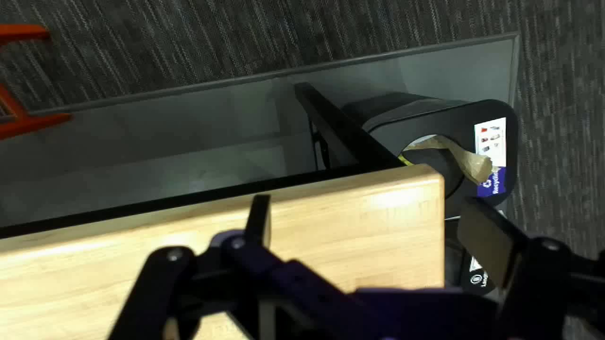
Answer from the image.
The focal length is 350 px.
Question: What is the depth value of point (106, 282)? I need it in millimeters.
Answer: Roughly 352 mm.

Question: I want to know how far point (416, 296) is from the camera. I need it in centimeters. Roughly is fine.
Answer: Roughly 9 cm.

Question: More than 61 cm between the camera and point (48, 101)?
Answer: Yes.

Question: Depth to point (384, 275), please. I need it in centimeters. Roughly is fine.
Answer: Roughly 39 cm.

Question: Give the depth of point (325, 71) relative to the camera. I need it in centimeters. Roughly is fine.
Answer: Roughly 126 cm.

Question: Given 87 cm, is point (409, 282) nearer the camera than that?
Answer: Yes.

